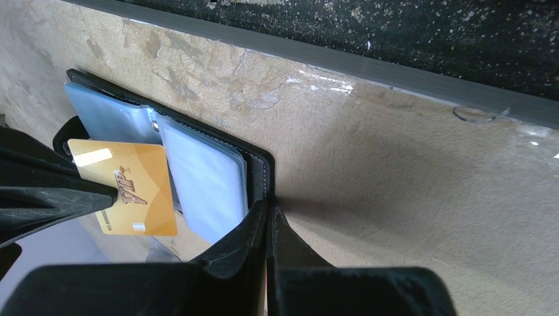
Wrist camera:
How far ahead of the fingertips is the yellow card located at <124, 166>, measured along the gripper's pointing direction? 33 mm
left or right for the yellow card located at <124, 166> left
